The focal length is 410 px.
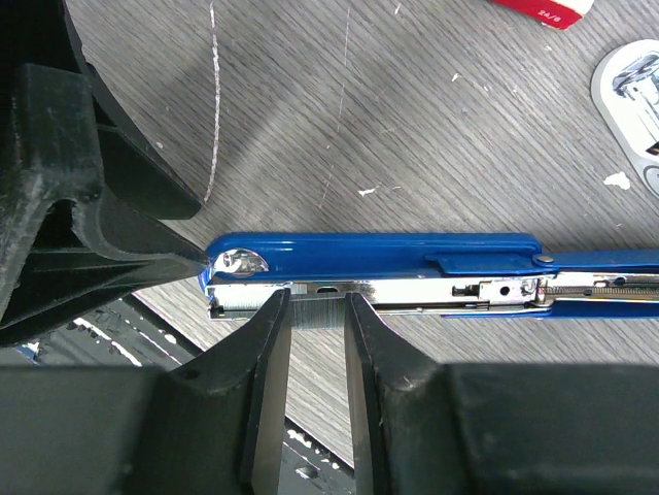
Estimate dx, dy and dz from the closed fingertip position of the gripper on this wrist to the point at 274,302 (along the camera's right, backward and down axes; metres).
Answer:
(-0.014, 0.020, -0.002)

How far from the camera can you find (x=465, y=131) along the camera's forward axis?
168 mm

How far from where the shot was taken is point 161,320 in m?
0.202

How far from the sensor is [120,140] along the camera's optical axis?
4.84 inches

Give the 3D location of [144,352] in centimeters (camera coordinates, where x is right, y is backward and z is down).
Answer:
(-9.3, -20.8, 5.2)

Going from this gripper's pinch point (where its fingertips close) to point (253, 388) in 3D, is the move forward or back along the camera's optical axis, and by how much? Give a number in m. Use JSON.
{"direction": "back", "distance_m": 0.077}

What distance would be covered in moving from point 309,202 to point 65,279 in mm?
98

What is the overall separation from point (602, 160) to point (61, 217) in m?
0.194

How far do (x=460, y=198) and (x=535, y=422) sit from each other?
0.155 meters

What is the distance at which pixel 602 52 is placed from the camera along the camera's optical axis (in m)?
0.157

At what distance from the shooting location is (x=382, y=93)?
16.6 centimetres

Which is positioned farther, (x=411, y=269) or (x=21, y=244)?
(x=411, y=269)

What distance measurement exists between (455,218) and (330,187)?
57mm

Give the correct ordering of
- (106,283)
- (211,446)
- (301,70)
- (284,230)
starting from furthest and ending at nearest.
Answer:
(284,230), (301,70), (106,283), (211,446)

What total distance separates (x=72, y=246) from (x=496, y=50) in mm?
163

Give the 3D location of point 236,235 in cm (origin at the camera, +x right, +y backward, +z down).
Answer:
(-4.0, -18.3, -0.7)

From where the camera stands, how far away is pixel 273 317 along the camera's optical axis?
0.114m

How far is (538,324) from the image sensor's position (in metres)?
0.191

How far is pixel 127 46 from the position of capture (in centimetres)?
16.6

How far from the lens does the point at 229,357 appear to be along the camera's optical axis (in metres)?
0.085

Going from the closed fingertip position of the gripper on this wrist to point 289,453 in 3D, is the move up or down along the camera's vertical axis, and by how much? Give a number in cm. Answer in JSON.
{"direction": "down", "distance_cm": 9.3}

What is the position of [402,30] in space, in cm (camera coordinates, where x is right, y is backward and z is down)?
(3.1, -15.8, -8.7)

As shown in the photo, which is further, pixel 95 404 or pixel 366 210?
pixel 366 210

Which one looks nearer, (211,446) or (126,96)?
(211,446)

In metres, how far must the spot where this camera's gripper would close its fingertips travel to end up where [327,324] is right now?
0.010

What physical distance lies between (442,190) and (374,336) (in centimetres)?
9.9

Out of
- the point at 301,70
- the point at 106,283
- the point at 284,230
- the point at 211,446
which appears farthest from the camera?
the point at 284,230
